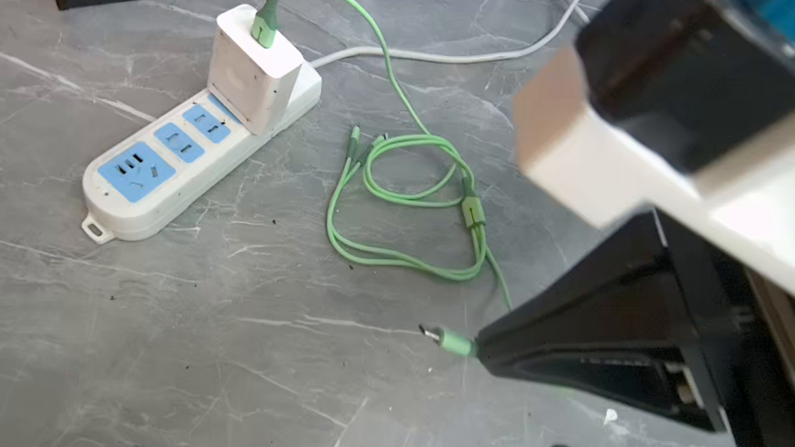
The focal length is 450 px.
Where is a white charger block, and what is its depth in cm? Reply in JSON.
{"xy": [251, 73], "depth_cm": 28.5}
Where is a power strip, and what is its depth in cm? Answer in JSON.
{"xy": [161, 168], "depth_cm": 28.9}
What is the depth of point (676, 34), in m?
0.078
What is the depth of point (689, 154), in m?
0.091
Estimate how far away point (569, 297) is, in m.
0.162
